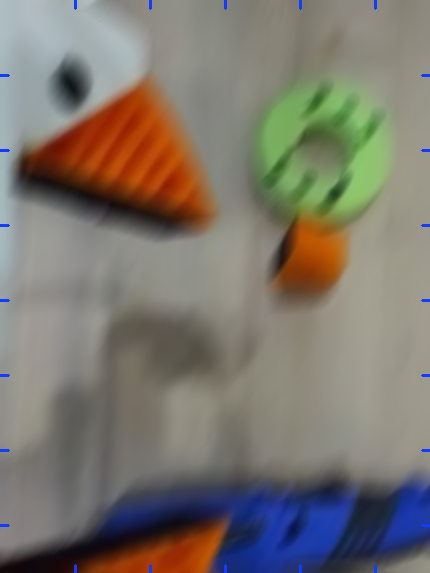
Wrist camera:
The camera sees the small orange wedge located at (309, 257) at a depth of 33.4 cm.
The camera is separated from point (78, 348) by 40.3 cm.
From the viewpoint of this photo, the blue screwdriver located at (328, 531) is 35.0 cm away.
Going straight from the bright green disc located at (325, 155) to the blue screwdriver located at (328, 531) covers 24.5 cm.
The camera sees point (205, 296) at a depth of 41.0 cm.
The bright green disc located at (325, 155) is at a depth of 42.5 cm.
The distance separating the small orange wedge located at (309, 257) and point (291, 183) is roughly 8.5 cm.
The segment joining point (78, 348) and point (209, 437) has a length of 10.4 cm.
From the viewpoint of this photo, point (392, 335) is 40.8 cm away.
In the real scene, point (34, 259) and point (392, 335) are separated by 24.3 cm, point to point.
